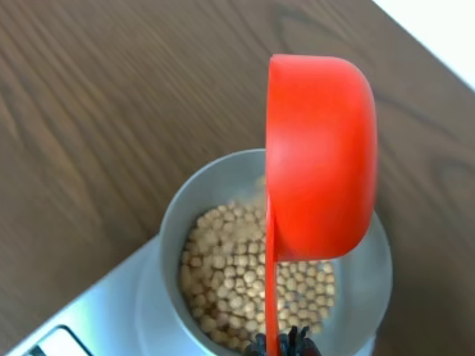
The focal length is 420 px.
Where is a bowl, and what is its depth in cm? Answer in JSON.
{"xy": [223, 183], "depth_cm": 23.3}
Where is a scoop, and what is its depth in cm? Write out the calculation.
Location: (322, 132)
Endpoints: (266, 215), (371, 215)
Size in the image = 371 - 266 = 105 px
Physical size ~ 2.7 cm
Distance from the camera = focal length * physical size / size in the image = 420 * 2.7 / 105 = 10.8 cm
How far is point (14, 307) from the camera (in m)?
0.25
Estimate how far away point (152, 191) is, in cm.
29.6
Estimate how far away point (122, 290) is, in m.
0.24
